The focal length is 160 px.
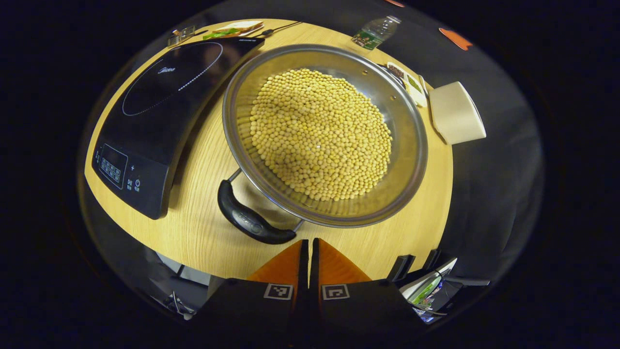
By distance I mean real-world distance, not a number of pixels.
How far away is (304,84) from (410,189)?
22.4 centimetres

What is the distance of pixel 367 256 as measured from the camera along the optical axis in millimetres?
214

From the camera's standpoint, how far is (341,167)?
196 millimetres

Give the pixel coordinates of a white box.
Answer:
(455, 114)

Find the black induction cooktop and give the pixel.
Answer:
(155, 111)

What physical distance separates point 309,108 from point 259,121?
0.071 meters

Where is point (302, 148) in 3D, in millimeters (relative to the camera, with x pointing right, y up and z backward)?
(-8, 38, -186)

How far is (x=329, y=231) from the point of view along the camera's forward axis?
199mm

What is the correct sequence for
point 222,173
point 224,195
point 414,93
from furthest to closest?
point 414,93 > point 222,173 > point 224,195

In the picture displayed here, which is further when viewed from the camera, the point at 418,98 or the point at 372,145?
the point at 418,98

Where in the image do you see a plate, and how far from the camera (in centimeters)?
(415, 94), 29.9 centimeters

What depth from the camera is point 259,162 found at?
16.6cm

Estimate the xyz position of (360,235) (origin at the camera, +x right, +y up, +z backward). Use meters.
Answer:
(0.079, -0.105, -0.213)

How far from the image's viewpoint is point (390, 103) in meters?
0.210

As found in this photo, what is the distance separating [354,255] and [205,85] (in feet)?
1.131

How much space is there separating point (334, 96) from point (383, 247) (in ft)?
0.992

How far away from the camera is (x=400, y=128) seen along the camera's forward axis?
0.694ft

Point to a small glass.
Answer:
(180, 35)

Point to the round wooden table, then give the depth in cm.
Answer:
(203,228), 14.7 cm

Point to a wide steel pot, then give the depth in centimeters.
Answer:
(407,121), 19.7 centimeters

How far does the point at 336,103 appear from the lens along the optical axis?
20.5 centimetres

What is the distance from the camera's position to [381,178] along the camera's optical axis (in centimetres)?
20.8

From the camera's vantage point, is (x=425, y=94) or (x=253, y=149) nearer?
(x=253, y=149)
